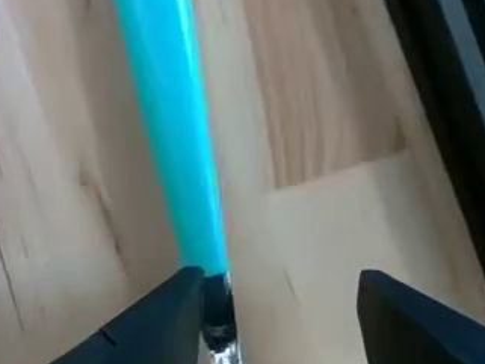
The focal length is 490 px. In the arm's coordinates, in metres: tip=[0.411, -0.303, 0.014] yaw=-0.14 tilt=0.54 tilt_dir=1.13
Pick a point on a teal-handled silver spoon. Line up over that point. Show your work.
Teal-handled silver spoon: pixel (171, 111)
Going straight down, the gripper lands at: (282, 299)
Offset right in the picture ≈ -0.028 m
Offset up in the picture ≈ 0.040 m
Picture right, in the arm's axes = (cos(yaw), sin(yaw)) = (cos(-0.14), sin(-0.14)) = (0.990, -0.140)
Picture up, in the arm's axes = (-sin(yaw), cos(yaw)) = (0.140, 0.990)
Move = offset right · picture right + offset up · picture up = -0.028 · (0.990, -0.140) + 0.040 · (0.140, 0.990) = (-0.022, 0.044) m
New position = tip + move = (0.411, -0.303) + (-0.022, 0.044) = (0.389, -0.259) m
Length of the move = √((-0.022)² + 0.044²) = 0.049 m
Lined up before the move (within 0.02 m)? 0.049 ≥ 0.02, so no
